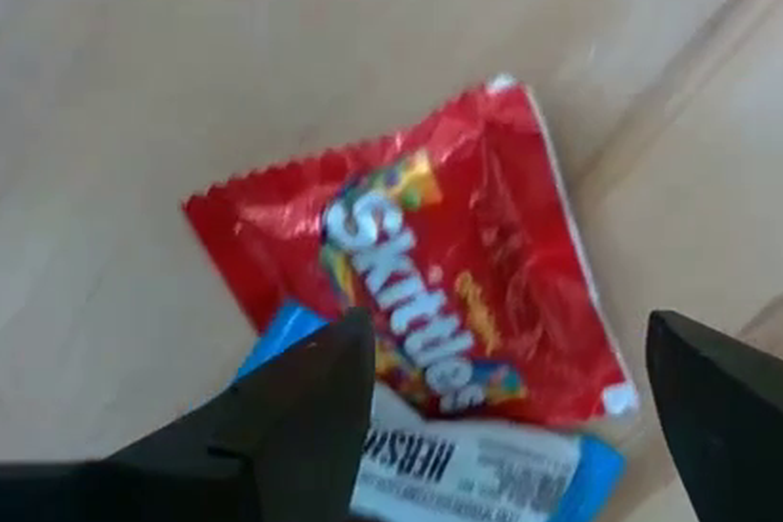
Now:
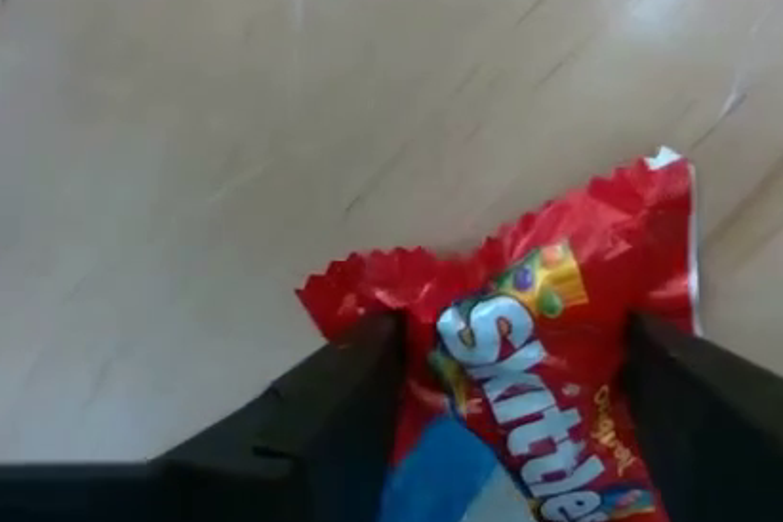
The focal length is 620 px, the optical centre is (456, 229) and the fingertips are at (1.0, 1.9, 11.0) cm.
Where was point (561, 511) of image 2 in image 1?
[441, 379]
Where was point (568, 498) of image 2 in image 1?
[446, 364]
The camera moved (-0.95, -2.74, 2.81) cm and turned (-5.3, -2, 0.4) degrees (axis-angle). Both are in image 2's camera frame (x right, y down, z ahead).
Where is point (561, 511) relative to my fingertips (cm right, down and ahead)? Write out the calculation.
Same point in image 1: (441, 379)
Lens distortion: small
Without the rotation = (441, 379) rotated by (5.3, 2, -0.4) degrees = (464, 319)
Shift in y = 319 − 511 = -192 px
Pixels from centre = 319 − 229 = 90 px
Depth = (focal length × move down − pixels from centre × move ahead) / shift = (620 × (-2.74) − 90 × 2.81) / (-192) = (-1698.8 − 252.9) / (-192) = -1951.7 / (-192) = 10.2 cm
Right of the camera = (x − centre x) × depth / focal length = (561 − 456) × 10.2 / 620 = 1.7 cm
Down from the camera = (y − centre y) × depth / focal length = (511 − 229) × 10.2 / 620 = 4.6 cm
From the fingertips = (right, down, depth) − fingertips = (1.7, 4.6, 10.2) − (1.0, 1.9, 11.0) = (0.7, 2.7, -0.8) cm
Would closing now pinch that exact spot? no
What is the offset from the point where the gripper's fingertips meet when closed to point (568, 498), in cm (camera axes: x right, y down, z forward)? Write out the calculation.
Same point in image 1: (446, 364)
Lens distortion: small
Without the rotation = (446, 364) rotated by (5.3, 2, -0.4) degrees = (468, 305)
Shift in y = 305 − 498 = -193 px
Pixels from centre = 305 − 229 = 76 px
Depth = (focal length × move down − pixels from centre × move ahead) / shift = (620 × (-2.74) − 76 × 2.81) / (-193) = (-1698.8 − 213.56) / (-193) = -1912.36 / (-193) = 9.9 cm
Right of the camera = (x − centre x) × depth / focal length = (568 − 456) × 9.9 / 620 = 1.8 cm
Down from the camera = (y − centre y) × depth / focal length = (498 − 229) × 9.9 / 620 = 4.3 cm
From the fingertips = (right, down, depth) − fingertips = (1.8, 4.3, 9.9) − (1.0, 1.9, 11.0) = (0.8, 2.4, -1.1) cm
Would closing now pinch that exact spot? no
